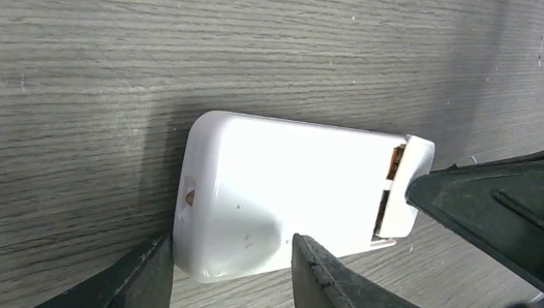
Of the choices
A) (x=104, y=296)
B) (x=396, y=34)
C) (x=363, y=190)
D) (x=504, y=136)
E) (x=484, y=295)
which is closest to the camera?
(x=104, y=296)

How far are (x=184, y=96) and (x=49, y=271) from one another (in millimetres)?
67

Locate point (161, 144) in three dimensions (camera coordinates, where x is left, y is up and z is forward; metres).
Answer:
(0.035, 0.003, 0.140)

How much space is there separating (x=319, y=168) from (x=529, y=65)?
0.767 ft

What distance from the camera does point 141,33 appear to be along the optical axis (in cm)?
12.8

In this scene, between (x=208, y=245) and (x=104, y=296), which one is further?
(x=208, y=245)

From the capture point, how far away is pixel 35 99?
0.111 metres

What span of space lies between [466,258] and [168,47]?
0.945ft

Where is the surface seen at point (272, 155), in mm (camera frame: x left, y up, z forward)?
(0, -1, 146)

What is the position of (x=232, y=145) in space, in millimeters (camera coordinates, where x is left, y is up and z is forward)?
(12, 3, 134)

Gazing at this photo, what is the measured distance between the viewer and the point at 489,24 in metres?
0.270

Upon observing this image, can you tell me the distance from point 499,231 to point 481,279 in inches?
7.27

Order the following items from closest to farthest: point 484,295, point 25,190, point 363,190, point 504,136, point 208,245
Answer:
1. point 25,190
2. point 208,245
3. point 363,190
4. point 504,136
5. point 484,295

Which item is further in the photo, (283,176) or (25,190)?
(283,176)

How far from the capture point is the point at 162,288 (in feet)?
0.421

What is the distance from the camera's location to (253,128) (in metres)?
0.138

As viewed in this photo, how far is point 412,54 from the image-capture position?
0.224m

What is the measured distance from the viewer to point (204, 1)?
14.0cm

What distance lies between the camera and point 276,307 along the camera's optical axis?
0.198 m

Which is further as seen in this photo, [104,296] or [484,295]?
[484,295]

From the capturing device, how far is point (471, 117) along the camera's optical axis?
0.930 ft

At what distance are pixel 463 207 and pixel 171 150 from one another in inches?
5.53
